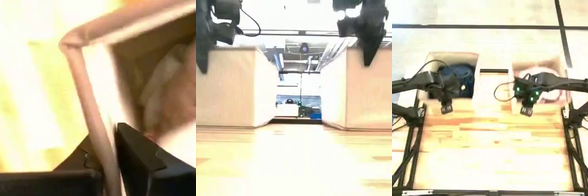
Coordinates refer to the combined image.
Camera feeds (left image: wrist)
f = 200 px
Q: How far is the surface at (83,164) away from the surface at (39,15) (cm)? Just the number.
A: 23.7
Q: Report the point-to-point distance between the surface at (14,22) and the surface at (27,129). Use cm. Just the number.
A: 14.5
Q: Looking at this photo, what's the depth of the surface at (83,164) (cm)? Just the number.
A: 6.2
